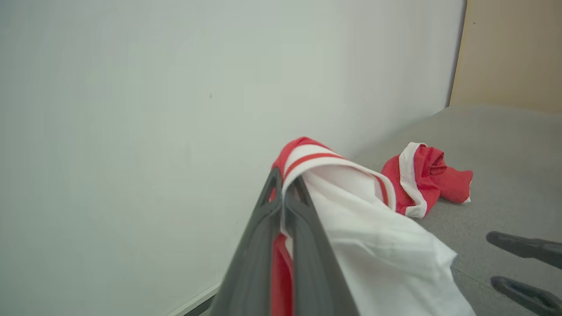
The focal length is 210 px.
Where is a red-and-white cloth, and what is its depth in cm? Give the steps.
Position in the image: (426, 180)
Endpoints: (417, 143), (436, 201)
Span in the image = sqrt((436 - 417)^2 + (201 - 143)^2) = 61 px
True span: about 11.3 cm
Distance from the camera = focal length * true span / span in the image = 210 * 11.3 / 61 = 38.9 cm
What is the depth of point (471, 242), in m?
0.37
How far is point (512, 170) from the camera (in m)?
0.50
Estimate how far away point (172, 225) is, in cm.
49.5
